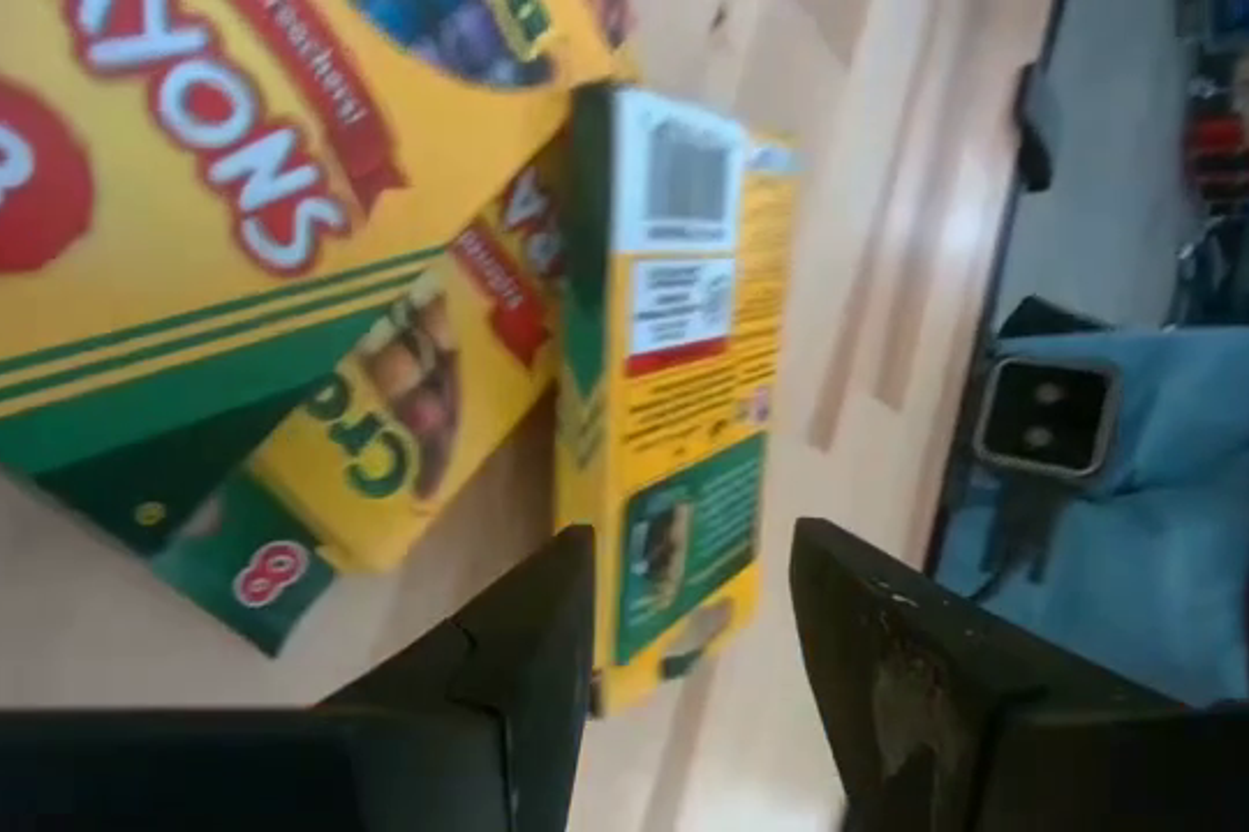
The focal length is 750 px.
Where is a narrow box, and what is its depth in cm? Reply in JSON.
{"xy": [662, 396], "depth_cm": 14.2}
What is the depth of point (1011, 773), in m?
0.056
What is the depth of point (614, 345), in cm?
13.0
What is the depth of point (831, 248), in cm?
21.5
